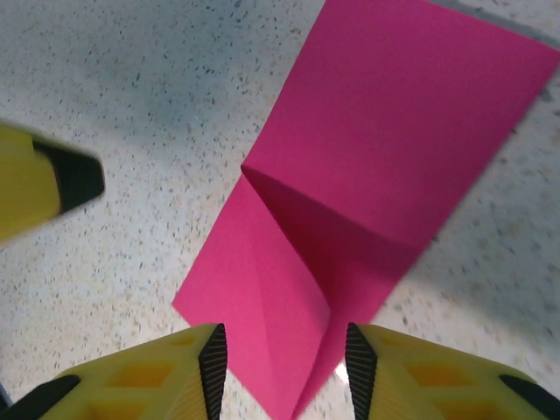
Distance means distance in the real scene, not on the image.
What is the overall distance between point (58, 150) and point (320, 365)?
5.36 inches

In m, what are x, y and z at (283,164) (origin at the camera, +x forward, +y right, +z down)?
(0.170, 0.001, -0.024)

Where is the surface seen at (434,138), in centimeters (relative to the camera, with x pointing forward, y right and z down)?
(13.5, 6.1, -3.0)

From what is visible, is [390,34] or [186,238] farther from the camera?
[186,238]

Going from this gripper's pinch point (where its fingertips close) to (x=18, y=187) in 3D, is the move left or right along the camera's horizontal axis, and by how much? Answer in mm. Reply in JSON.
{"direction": "left", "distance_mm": 57}

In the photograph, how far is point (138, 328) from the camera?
0.716 ft

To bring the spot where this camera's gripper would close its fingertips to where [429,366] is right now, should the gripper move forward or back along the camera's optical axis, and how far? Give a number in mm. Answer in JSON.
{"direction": "back", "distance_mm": 23}

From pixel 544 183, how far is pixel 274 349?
0.131m

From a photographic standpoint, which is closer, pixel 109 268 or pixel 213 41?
pixel 213 41

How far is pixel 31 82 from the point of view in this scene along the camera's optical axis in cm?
30.1

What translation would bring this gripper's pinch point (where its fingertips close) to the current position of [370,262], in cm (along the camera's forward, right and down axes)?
(5.4, 3.7, -1.4)

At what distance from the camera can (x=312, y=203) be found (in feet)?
0.527

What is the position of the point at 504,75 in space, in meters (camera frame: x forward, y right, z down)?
(0.124, 0.082, -0.051)

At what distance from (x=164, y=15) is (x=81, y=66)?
0.301ft

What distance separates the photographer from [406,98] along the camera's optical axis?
0.141m

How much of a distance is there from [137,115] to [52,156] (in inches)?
4.80

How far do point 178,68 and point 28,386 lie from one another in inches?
11.28

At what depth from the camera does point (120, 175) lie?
0.233 meters

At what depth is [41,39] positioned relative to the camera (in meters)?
0.294

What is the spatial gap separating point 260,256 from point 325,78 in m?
0.092

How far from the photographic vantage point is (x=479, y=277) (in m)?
0.126

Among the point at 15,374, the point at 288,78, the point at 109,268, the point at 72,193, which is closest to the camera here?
the point at 72,193

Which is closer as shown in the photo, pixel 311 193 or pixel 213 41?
pixel 311 193

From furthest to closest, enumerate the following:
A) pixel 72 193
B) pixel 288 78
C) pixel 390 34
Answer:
1. pixel 288 78
2. pixel 390 34
3. pixel 72 193

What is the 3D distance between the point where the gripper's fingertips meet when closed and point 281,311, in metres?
0.072

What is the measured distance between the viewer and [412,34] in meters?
0.141

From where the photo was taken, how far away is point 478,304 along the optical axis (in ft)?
0.413
